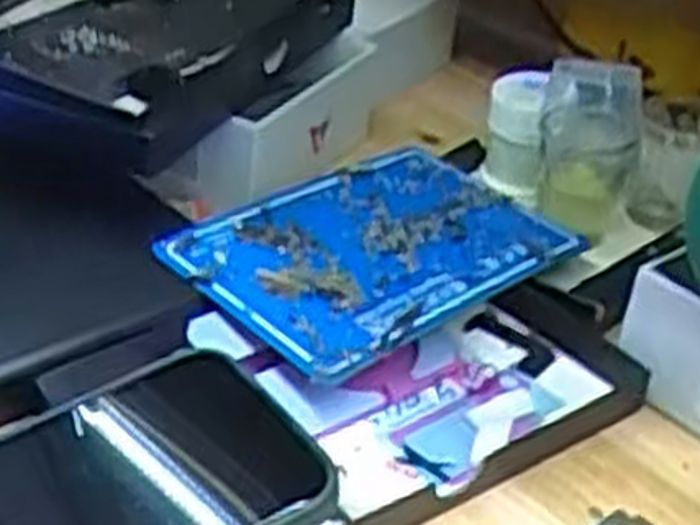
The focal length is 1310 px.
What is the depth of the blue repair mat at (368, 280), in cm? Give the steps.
Opposite edges: (152, 253), (584, 242)
Real size ~ 15.9 cm
Size in pixels = sqrt((584 - 152)**2 + (253 - 242)**2) = 432 px
Distance = focal length * real size / size in pixels = 1310 * 15.9 / 432 = 48.2 cm
